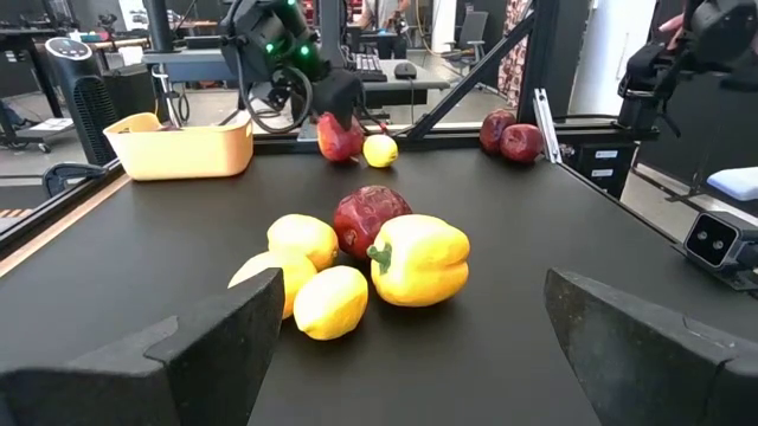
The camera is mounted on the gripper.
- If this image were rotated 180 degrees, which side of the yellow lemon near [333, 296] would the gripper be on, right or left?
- left
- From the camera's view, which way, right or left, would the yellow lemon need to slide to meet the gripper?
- right
